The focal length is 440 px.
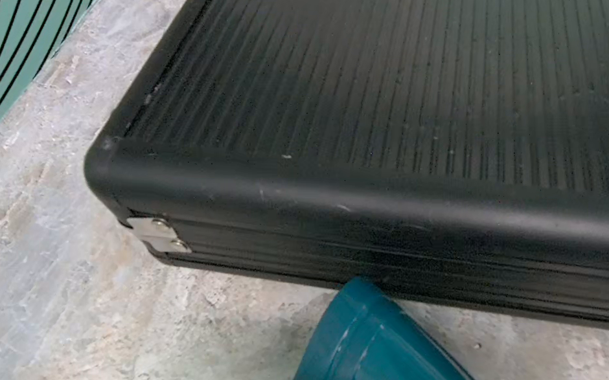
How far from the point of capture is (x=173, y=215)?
15.2 centimetres

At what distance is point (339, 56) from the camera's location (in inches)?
6.30

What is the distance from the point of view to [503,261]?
0.123 m

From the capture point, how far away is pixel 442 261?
132 millimetres

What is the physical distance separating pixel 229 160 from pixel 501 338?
0.114 m

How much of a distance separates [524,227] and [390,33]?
87mm

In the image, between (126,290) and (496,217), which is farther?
(126,290)

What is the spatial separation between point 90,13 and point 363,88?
0.231 m

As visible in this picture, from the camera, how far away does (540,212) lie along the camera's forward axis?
0.112 m

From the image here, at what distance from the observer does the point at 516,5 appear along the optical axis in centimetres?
16.2

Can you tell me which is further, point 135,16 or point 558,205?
point 135,16

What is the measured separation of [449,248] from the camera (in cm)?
12.6

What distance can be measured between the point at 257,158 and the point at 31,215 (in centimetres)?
13.8

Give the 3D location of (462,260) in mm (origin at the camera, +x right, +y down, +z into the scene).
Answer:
(50, 21, 129)

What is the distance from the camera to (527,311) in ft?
0.467

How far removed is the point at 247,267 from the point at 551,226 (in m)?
0.108

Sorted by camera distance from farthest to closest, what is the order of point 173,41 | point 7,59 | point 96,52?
point 7,59 → point 96,52 → point 173,41

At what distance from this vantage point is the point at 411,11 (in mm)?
169

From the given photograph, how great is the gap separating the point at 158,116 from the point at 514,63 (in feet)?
0.400

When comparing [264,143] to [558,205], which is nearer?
[558,205]

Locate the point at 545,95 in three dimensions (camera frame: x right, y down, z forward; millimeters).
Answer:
(81, -30, 134)

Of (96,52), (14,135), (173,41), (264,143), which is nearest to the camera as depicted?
(264,143)

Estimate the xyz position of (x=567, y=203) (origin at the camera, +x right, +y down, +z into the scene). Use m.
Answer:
(0.074, 0.004, 0.111)
